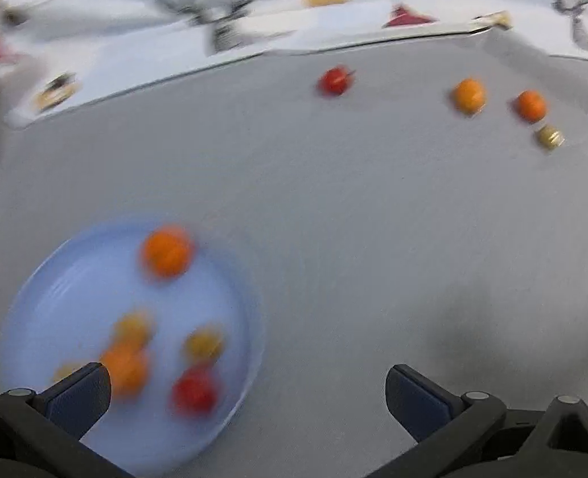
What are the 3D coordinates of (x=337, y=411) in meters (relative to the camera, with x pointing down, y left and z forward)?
(0.116, -0.031, 0.271)

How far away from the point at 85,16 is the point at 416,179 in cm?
46.1

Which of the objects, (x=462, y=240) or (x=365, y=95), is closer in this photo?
(x=462, y=240)

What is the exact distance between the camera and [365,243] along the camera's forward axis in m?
0.345

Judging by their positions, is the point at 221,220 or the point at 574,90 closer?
the point at 221,220

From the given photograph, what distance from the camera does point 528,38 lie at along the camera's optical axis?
1.671ft

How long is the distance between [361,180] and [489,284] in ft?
0.478

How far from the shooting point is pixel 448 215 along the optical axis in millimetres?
361

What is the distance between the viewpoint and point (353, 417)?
0.268m

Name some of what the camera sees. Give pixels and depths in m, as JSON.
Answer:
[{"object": "blue plate", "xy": [58, 295], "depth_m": 0.297}, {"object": "red fruit", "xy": [336, 80], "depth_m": 0.431}, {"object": "small yellowish fruit", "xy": [549, 137], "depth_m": 0.407}, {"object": "grey cloth", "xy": [348, 238], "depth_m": 0.347}]

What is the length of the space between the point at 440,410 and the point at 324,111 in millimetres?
370

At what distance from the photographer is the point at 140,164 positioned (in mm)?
391

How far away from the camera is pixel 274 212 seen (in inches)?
14.21

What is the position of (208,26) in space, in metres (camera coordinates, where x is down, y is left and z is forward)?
(-0.291, 0.110, 0.518)

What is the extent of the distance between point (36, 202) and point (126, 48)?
261 millimetres

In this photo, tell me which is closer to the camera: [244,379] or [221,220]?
[244,379]

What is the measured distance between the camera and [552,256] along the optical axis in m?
0.338

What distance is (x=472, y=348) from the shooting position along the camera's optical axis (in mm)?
294
